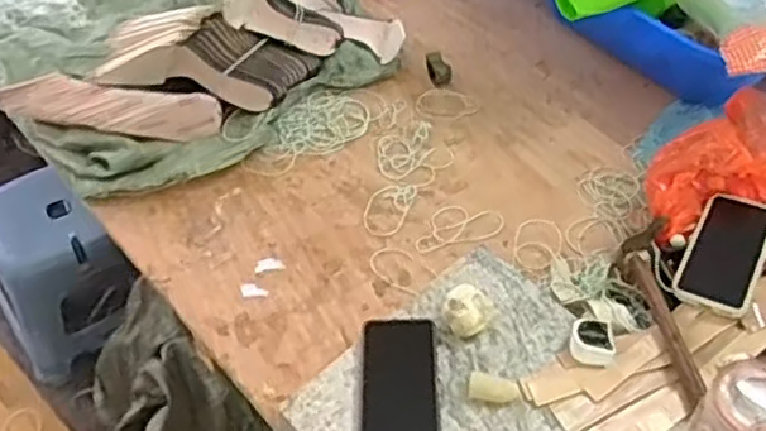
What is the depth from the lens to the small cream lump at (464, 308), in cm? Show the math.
Opposite edges: (465, 283), (465, 339)
Real size across the view ~ 6.1 cm
Size in the image = 339 - 283 = 56 px
Focal length ~ 790 px
Depth = focal length * real size / size in the image = 790 * 6.1 / 56 = 86.1 cm
